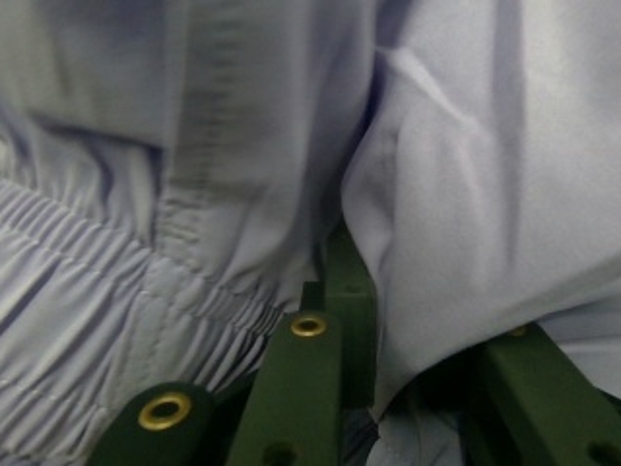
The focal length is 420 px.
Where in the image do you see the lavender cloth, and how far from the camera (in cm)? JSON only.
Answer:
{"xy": [474, 195], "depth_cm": 7.6}

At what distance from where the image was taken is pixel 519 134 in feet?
0.24

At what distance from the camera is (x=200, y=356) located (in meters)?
0.15

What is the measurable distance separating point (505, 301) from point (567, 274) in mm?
11

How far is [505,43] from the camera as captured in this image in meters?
0.08

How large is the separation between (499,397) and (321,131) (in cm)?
7.1

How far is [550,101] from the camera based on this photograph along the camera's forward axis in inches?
2.86

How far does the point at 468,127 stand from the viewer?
80mm

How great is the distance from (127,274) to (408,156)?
111 mm

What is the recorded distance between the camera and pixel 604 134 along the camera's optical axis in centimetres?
6.8

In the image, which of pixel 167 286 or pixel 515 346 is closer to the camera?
pixel 515 346

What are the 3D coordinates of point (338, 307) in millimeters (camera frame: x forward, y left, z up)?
(83, -6, -15)

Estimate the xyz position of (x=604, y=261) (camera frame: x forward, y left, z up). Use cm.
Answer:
(6.5, -4.8, -0.5)

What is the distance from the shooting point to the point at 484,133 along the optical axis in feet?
0.26

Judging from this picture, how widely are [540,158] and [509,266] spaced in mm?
20

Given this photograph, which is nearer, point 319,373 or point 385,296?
point 319,373

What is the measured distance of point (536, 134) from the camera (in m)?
0.07

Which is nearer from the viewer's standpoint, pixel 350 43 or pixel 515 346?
pixel 515 346
